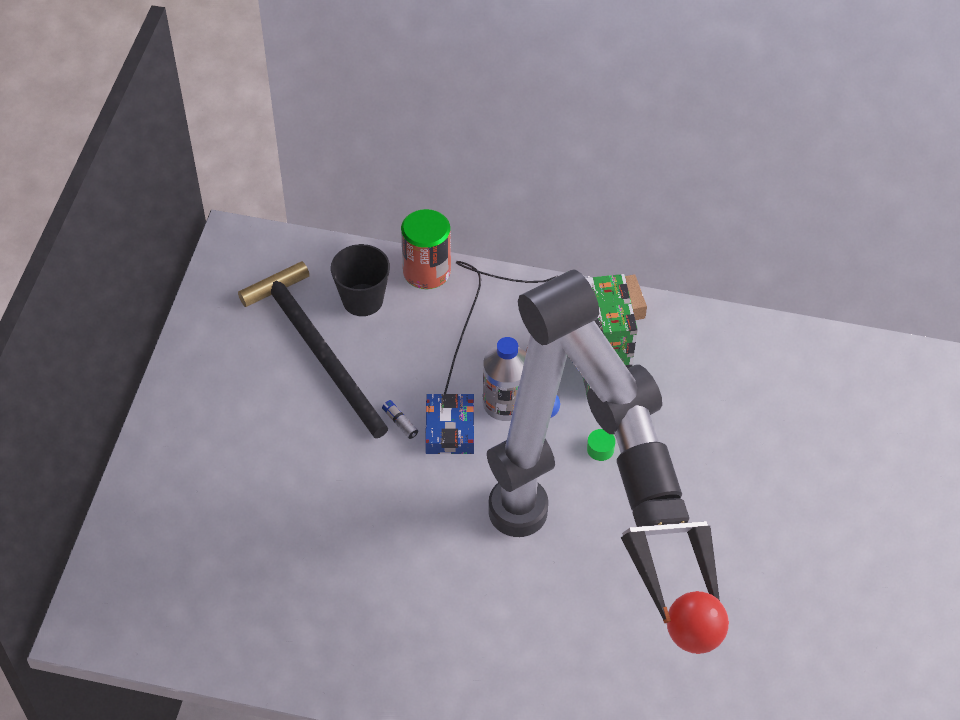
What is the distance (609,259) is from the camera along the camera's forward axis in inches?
123.17

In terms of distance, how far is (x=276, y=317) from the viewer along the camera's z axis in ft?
8.47

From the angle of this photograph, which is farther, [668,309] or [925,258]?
[925,258]

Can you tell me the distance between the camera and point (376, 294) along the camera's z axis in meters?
2.54

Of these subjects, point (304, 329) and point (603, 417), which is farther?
point (304, 329)

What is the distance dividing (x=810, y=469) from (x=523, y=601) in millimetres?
464

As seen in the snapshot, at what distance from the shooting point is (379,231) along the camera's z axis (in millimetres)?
3211

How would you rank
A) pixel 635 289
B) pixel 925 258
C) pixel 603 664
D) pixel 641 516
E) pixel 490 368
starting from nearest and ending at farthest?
pixel 641 516 → pixel 603 664 → pixel 490 368 → pixel 635 289 → pixel 925 258

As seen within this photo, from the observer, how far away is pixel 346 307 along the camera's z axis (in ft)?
8.46

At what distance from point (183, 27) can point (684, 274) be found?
1673 millimetres

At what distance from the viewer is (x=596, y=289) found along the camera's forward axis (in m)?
2.40

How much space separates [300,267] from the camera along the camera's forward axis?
8.547ft

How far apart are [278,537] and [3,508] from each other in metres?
0.40

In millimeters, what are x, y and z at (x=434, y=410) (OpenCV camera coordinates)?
(-65, 73, 2452)

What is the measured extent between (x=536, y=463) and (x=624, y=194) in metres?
0.86

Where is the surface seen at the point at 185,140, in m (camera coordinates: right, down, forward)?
(-0.444, -0.331, 2.572)

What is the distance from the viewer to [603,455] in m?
2.43
